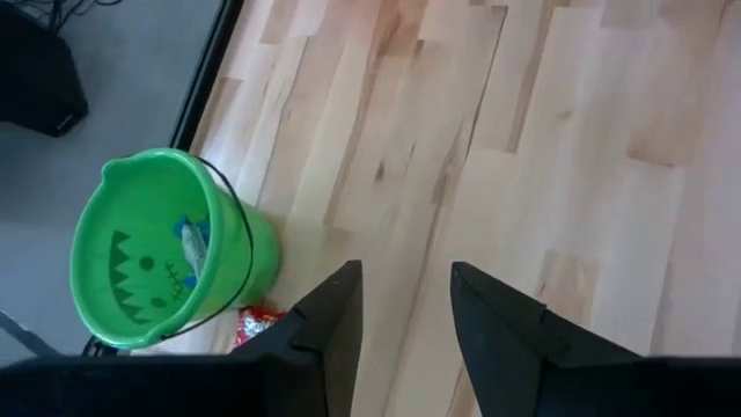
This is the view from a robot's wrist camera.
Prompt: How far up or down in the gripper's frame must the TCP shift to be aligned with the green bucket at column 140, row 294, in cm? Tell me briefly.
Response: It's 14.5 cm down in the gripper's frame.

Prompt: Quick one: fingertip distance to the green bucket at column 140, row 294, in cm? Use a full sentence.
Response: Distance from the claw tips to the green bucket is estimated at 35.4 cm.

